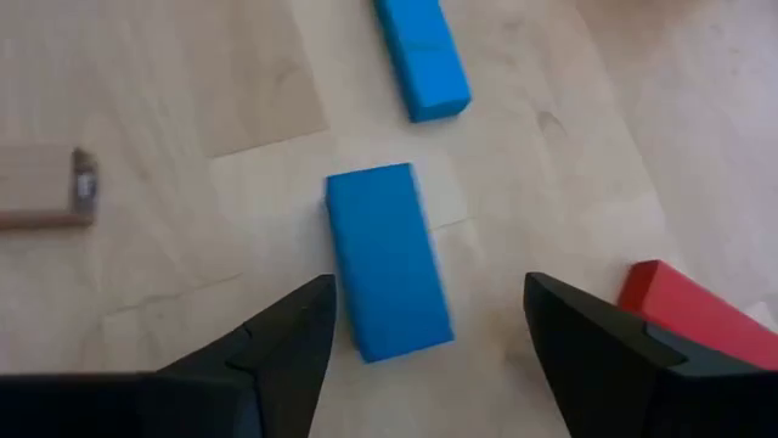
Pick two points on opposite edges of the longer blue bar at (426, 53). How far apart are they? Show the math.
True size ≈ 2.8 cm
Edge pixels: (391, 65), (455, 45)
Size in the image = sqrt((455 - 391)^2 + (65 - 45)^2) = 67 px
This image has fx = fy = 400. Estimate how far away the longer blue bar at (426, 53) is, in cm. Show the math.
Distance from the camera = focal length * true size / size in the image = 400 * 2.8 / 67 = 16.7 cm
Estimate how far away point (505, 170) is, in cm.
17.4
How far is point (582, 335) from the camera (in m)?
0.077
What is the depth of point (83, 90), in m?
0.146
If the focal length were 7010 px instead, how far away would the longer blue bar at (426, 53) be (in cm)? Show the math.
Distance from the camera = focal length * true size / size in the image = 7010 * 2.8 / 67 = 293.0 cm
